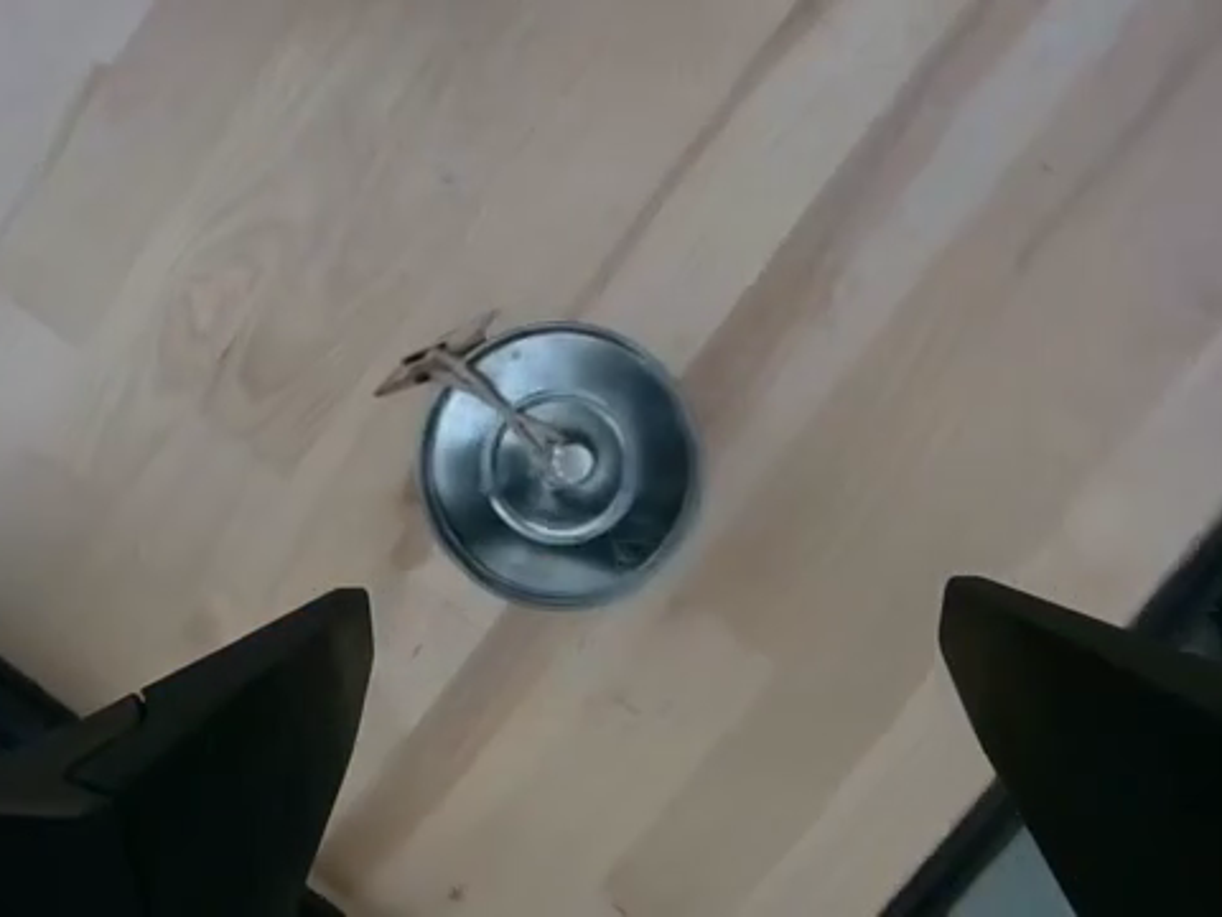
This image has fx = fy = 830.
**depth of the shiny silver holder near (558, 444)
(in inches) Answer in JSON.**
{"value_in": 9}

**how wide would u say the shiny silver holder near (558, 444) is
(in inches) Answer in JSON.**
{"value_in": 3}

